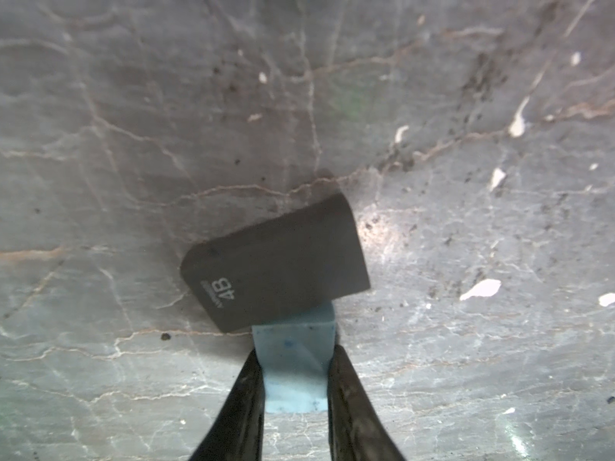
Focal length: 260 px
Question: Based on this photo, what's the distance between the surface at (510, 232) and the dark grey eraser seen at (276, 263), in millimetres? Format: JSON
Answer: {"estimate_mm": 68}

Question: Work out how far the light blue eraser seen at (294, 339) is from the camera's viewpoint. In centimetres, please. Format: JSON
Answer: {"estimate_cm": 7.7}

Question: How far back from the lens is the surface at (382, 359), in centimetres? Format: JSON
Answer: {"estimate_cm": 10.2}

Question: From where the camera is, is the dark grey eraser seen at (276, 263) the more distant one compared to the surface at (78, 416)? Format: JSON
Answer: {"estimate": false}

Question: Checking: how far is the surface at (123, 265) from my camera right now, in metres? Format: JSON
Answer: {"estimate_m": 0.070}

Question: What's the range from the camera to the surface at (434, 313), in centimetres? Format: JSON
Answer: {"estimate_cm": 9.2}

